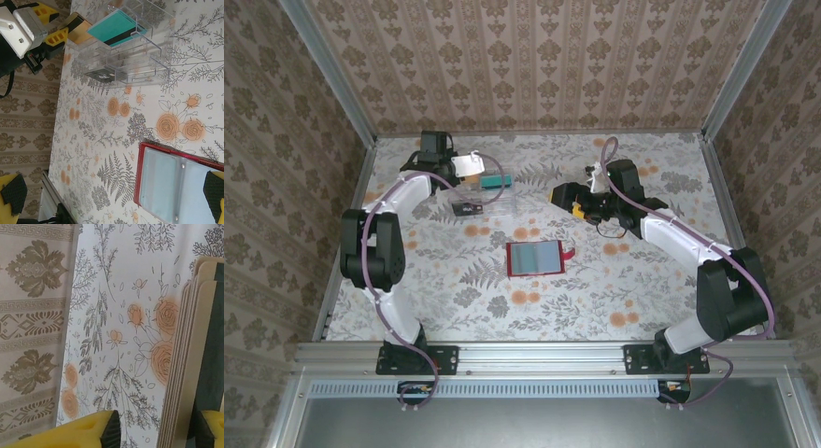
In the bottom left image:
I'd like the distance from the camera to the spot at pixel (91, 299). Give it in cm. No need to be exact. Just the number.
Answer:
31
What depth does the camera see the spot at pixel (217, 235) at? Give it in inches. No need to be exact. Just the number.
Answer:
7
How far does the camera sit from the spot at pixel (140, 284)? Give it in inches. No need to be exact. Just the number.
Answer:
10
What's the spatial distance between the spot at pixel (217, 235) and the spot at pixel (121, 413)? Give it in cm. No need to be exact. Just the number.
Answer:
20
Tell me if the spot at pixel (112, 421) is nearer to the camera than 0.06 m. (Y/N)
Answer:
N
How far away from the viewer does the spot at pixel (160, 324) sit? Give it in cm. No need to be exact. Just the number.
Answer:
24
